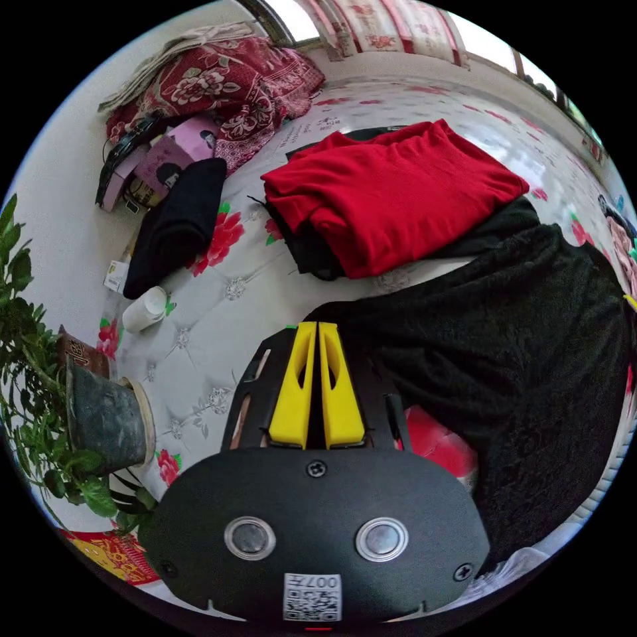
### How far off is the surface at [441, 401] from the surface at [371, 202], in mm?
196mm

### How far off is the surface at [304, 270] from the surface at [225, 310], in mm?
133mm

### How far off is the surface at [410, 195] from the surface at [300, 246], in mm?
132mm

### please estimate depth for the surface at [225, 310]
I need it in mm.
237mm

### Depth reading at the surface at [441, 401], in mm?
139mm

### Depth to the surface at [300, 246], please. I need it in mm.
178mm

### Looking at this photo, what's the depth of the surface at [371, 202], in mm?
155mm

